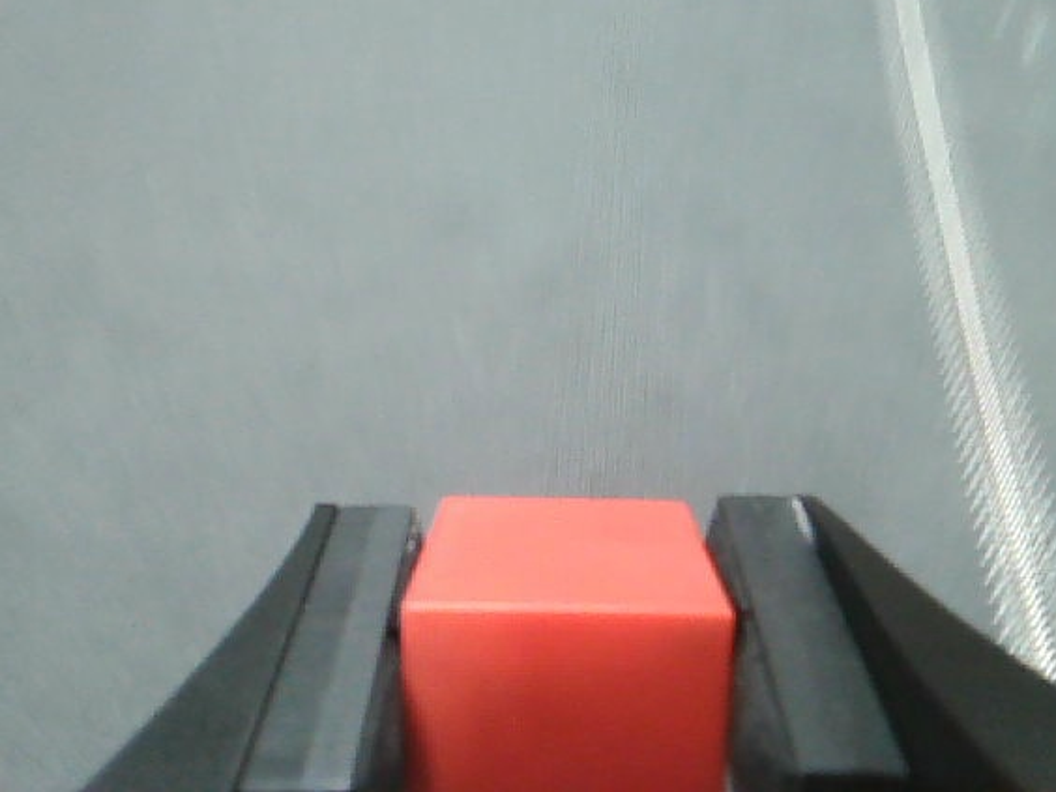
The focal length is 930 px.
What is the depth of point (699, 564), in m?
0.10
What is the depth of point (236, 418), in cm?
35.8
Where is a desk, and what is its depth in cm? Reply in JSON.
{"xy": [425, 175], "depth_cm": 44.0}
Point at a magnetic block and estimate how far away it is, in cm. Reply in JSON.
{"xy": [564, 645], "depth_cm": 8.9}
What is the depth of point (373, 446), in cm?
35.3
